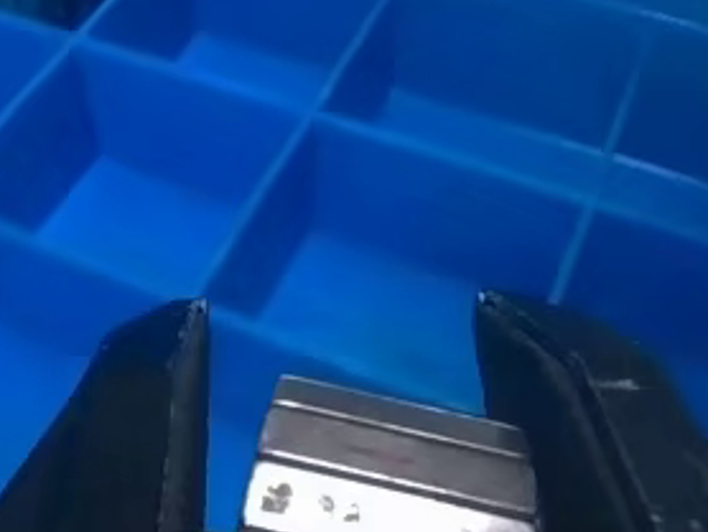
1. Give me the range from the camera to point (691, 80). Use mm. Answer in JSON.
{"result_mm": 223}
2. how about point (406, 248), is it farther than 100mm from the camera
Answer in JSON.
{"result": true}
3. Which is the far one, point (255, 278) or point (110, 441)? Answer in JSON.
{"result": "point (255, 278)"}
